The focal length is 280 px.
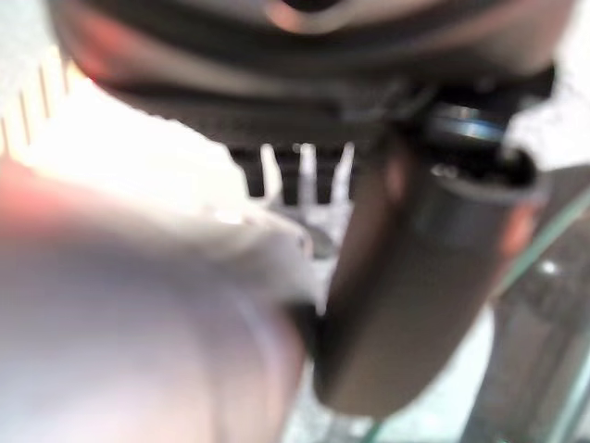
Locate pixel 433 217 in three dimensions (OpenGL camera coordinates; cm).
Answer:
(2.4, 0.1, -4.7)

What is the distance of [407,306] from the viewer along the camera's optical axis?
0.060m

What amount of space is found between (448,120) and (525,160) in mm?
18

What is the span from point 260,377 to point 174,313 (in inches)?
1.05

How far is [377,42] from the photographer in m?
0.042

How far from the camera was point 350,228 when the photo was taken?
0.066m

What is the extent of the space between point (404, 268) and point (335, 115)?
0.035 metres

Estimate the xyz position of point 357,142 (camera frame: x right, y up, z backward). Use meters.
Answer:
(0.016, 0.020, -0.069)

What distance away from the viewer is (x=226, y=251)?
0.282ft

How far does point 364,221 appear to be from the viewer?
6.0 centimetres

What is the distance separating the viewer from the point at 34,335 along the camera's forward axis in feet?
0.129

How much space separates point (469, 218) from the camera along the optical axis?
0.046 metres

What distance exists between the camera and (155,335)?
4.6cm

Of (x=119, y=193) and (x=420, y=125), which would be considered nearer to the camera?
(x=420, y=125)

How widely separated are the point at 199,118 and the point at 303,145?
0.027 metres

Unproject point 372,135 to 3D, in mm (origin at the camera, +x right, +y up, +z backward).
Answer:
(17, 19, -62)

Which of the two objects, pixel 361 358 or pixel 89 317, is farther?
pixel 361 358

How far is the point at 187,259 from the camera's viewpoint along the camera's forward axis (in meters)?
0.067

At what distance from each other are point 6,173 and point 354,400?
4.12 inches

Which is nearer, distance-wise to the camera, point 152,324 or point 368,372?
point 152,324
